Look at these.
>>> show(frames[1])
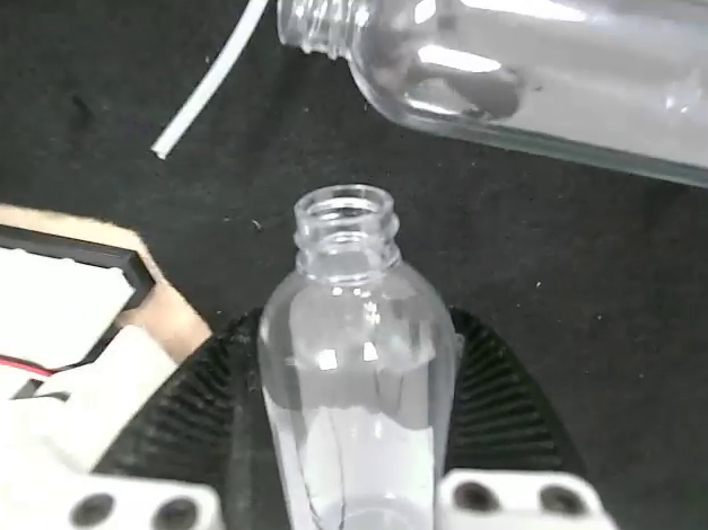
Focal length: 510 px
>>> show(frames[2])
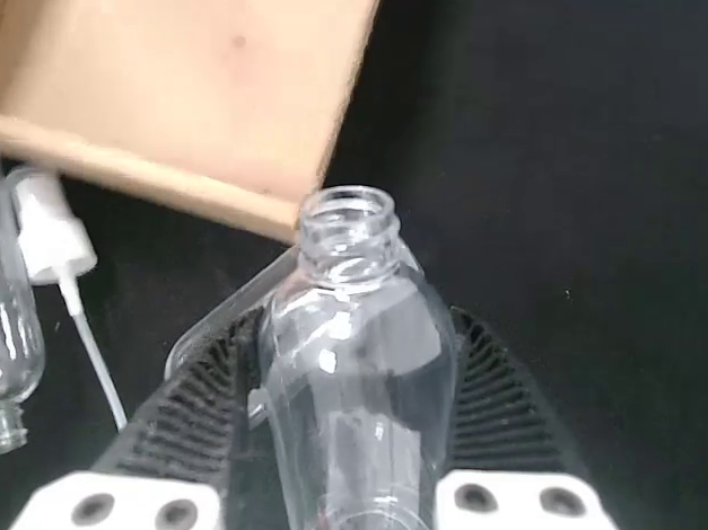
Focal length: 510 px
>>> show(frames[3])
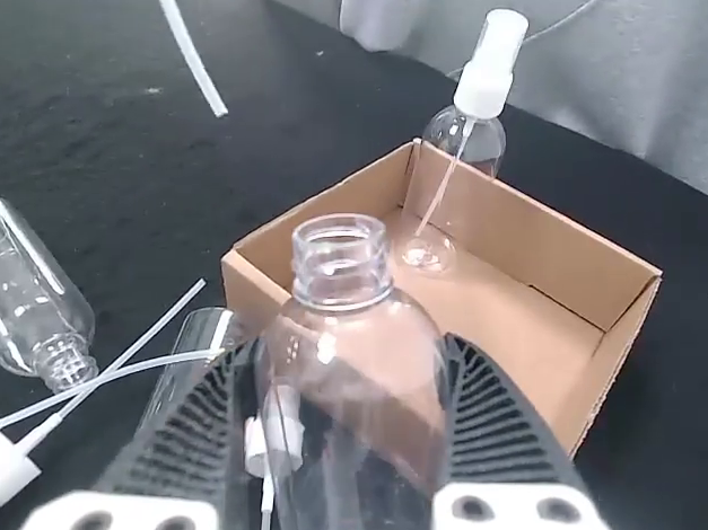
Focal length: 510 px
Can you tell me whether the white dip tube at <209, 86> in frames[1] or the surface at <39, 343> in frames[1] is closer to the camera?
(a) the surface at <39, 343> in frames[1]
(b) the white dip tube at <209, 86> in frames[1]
b

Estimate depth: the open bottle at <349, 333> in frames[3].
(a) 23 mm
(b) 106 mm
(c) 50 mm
b

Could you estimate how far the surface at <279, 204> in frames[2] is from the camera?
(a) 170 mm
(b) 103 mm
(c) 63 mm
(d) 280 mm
a

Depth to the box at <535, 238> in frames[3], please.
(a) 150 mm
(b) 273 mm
b

